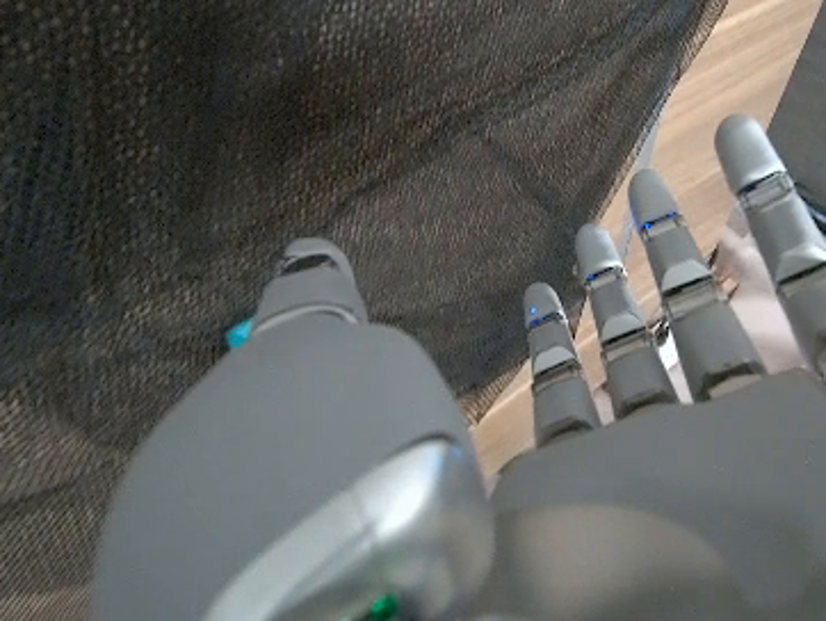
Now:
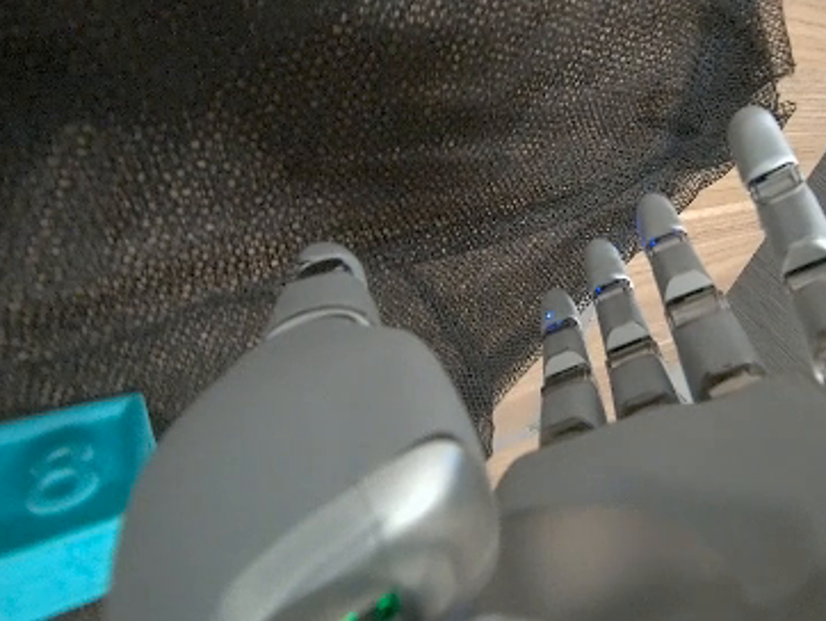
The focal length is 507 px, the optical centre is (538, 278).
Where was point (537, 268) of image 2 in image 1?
[594, 112]
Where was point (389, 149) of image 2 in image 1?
[451, 31]
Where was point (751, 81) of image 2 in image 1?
out of view
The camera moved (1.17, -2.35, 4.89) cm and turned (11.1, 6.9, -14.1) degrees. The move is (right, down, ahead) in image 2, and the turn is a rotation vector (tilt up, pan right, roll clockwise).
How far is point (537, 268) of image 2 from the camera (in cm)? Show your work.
Match in image 1: (594, 112)
Lens distortion: small, but non-square pixels can throw off triangulation
Depth: about 31.6 cm
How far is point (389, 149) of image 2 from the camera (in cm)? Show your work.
Match in image 1: (451, 31)
Lens distortion: small, but non-square pixels can throw off triangulation
Depth: about 21.0 cm
